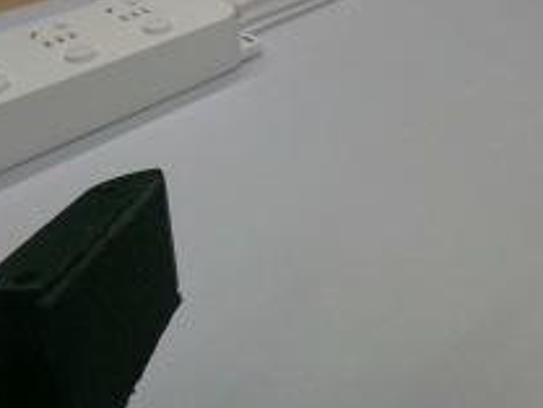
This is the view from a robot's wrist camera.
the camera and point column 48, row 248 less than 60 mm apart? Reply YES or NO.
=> NO
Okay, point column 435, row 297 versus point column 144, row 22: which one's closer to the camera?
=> Point column 435, row 297
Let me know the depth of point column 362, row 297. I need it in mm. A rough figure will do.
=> Approx. 202 mm
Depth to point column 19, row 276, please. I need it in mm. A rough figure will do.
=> Approx. 75 mm
